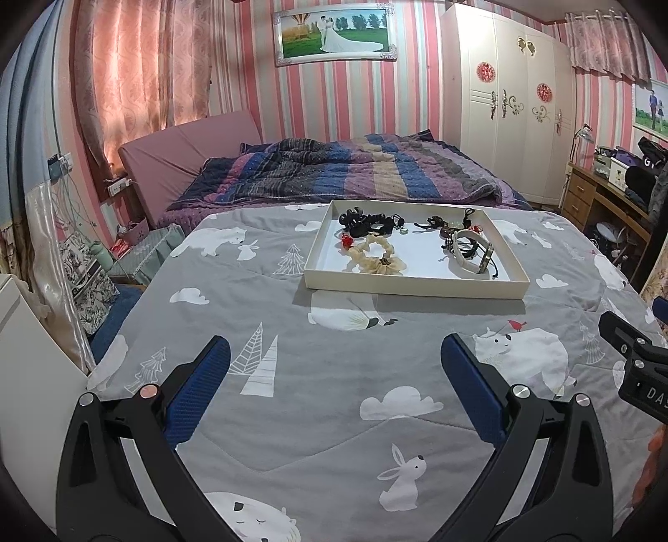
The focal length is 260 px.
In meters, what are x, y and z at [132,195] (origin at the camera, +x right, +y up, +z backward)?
(-1.200, 0.421, -1.158)

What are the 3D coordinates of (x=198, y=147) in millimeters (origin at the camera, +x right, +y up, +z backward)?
(-1056, 926, -1661)

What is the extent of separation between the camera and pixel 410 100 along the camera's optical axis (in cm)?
237.9

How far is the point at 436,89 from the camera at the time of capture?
7.368 feet

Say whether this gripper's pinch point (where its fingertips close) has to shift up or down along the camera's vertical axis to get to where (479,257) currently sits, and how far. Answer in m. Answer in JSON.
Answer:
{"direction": "up", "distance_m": 0.049}

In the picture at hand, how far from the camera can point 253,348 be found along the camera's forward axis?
0.912ft

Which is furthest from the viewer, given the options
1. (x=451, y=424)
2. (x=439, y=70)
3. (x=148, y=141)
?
(x=439, y=70)

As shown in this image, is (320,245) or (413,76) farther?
(413,76)

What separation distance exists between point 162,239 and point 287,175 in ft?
2.77

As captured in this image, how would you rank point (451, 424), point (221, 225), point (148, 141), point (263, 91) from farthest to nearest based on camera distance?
point (263, 91) > point (148, 141) > point (221, 225) > point (451, 424)

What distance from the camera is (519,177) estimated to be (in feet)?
7.08

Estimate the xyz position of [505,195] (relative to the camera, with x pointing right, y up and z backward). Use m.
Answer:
(0.948, 0.391, -1.160)

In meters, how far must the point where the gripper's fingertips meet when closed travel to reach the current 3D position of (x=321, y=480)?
0.15

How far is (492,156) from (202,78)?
2.83 metres

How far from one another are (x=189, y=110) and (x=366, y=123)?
189.2cm

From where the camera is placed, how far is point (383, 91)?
2.36 meters

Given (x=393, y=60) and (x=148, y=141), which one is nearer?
(x=148, y=141)

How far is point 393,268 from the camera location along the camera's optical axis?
358 mm

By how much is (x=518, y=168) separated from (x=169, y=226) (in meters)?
3.15

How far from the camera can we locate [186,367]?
0.08m

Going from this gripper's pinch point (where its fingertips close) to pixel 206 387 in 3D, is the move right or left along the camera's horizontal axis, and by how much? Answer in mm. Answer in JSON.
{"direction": "left", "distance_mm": 50}

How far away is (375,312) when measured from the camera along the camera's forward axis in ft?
1.04

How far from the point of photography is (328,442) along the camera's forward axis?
19.1 cm

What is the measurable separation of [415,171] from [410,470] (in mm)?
1565

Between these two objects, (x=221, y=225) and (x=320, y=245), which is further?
(x=221, y=225)

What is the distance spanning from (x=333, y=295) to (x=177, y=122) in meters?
2.00

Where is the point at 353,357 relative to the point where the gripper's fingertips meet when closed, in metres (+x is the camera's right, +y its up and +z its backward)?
(0.021, -0.063, -0.135)
